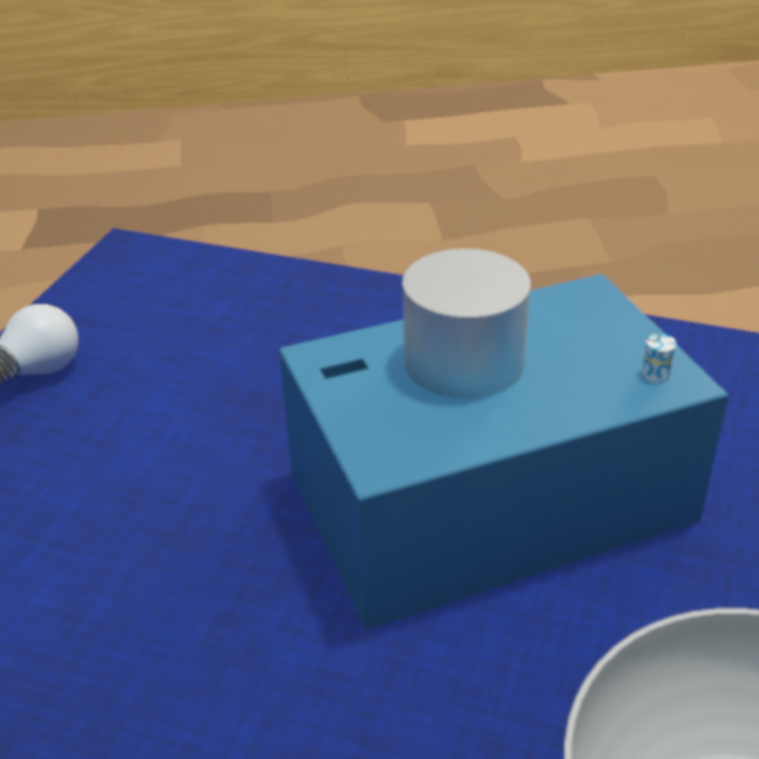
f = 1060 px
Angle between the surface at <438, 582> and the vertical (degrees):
0°
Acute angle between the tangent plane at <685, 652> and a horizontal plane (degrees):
75°
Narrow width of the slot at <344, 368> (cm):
0.5 cm
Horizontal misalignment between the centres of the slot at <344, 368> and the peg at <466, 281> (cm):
3.3 cm
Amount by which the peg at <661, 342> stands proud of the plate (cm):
1.0 cm
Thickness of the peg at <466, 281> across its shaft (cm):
3.3 cm
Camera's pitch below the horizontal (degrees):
37°
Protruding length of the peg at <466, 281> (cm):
2.6 cm
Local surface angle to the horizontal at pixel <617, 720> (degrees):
59°
